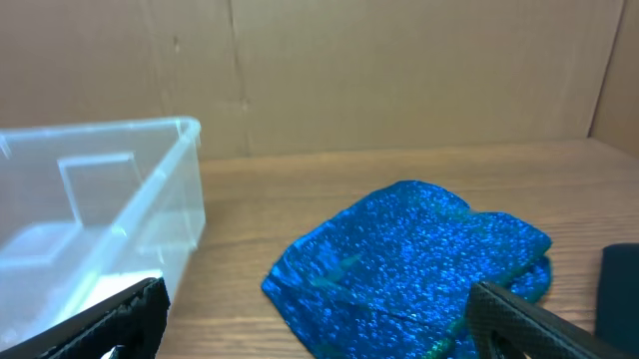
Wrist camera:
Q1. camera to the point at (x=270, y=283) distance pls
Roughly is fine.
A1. 32 cm

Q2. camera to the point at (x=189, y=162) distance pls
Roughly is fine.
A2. 36 cm

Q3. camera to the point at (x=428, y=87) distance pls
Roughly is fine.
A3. 59 cm

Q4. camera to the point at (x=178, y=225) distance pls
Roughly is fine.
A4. 34 cm

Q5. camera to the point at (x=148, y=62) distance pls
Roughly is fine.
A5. 56 cm

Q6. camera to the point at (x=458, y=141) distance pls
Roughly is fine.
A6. 64 cm

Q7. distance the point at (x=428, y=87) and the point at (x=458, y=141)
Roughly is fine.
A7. 13 cm

